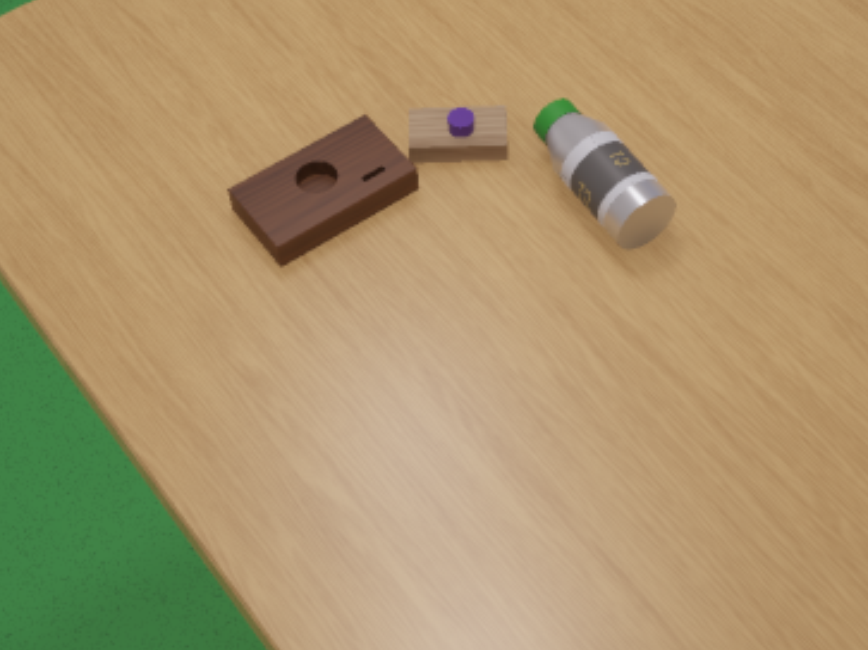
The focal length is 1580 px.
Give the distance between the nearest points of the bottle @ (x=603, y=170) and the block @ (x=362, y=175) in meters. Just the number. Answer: 0.079
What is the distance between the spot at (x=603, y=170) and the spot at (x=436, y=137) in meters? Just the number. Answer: 0.119
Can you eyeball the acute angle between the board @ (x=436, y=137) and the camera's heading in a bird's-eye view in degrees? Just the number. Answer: 86
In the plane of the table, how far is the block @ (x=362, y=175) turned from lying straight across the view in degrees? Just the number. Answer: 35
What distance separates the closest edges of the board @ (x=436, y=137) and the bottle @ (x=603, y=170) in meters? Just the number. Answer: 0.017
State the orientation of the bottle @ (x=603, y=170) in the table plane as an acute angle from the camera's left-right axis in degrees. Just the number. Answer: 59
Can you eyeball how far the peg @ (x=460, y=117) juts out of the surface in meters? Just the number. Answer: 0.010
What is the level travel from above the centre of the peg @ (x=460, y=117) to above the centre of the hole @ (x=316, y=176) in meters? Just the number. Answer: 0.100
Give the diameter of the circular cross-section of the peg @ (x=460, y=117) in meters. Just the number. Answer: 0.017
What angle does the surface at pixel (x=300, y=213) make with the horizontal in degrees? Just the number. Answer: 0
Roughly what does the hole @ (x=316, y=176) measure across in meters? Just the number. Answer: 0.027
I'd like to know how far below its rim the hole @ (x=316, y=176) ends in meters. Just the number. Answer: 0.013
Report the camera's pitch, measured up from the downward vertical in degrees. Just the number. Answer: 35
